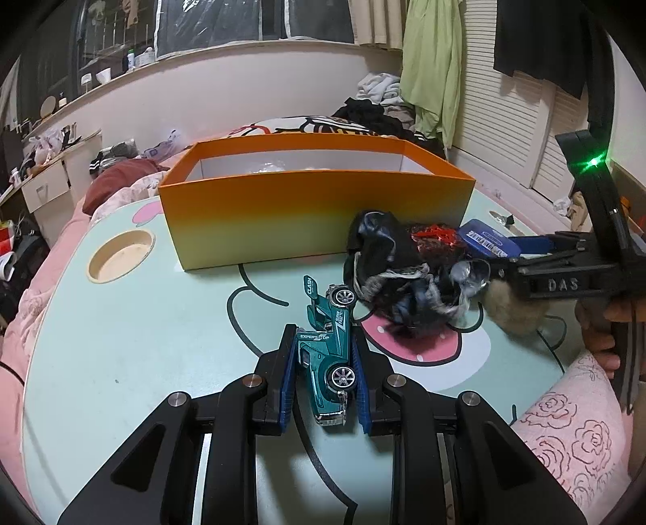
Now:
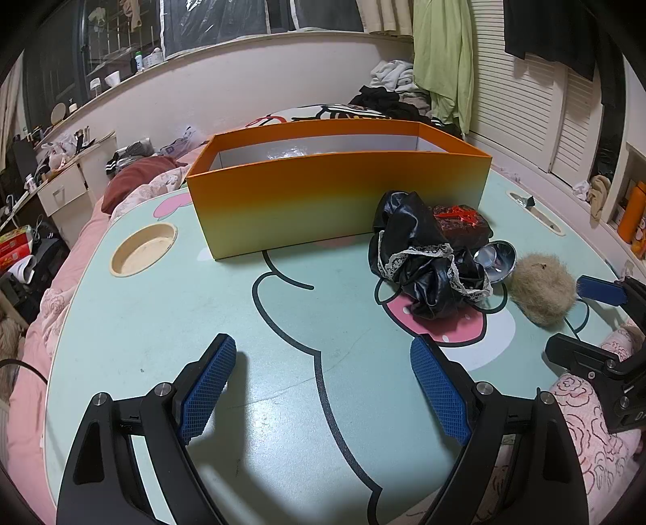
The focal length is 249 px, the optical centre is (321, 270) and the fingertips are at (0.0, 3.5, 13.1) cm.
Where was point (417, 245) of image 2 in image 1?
[395, 267]
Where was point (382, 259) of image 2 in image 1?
[358, 280]
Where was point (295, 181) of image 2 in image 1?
[273, 199]
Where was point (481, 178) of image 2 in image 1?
[464, 200]
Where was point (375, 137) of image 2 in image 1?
[357, 154]
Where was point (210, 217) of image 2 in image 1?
[183, 228]
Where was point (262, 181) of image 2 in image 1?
[238, 195]
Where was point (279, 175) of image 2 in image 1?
[256, 189]
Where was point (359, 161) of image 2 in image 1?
[340, 182]
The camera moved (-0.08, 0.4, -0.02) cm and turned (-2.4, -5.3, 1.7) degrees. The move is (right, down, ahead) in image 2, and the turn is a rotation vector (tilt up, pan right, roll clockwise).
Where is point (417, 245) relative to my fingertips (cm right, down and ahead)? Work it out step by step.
In image 1: (395, 267)
Lens distortion: small
With the camera's turn undone = (395, 267) rotated by (2.4, 5.3, -1.7) degrees = (421, 254)
Parallax in y = 254 − 245 = 9 px, too small to triangulate
Depth ≈ 12.3 cm
Right of the camera ≈ 5.0 cm
Down from the camera ≈ -1.3 cm
From the fingertips = (right, down, depth) − fingertips = (5.0, -1.3, 12.3) − (0.0, 3.5, 13.1) = (5.0, -4.8, -0.8) cm
Would closing now pinch that exact spot? no
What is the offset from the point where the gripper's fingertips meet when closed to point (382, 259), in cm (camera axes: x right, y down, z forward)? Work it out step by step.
In image 1: (358, 280)
Lens distortion: small
With the camera's turn undone = (358, 280) rotated by (2.4, 5.3, -1.7) degrees = (382, 268)
Parallax in y = 268 − 259 = 9 px, too small to triangulate
Depth ≈ 14.2 cm
Right of the camera = (x − centre x) × depth / focal length = (382 − 321) × 14.2 / 249 = 3.5 cm
Down from the camera = (y − centre y) × depth / focal length = (259 − 270) × 14.2 / 249 = -0.6 cm
From the fingertips = (right, down, depth) − fingertips = (3.5, -0.6, 14.2) − (0.0, 3.5, 13.1) = (3.5, -4.1, 1.1) cm
Would closing now pinch that exact spot? no
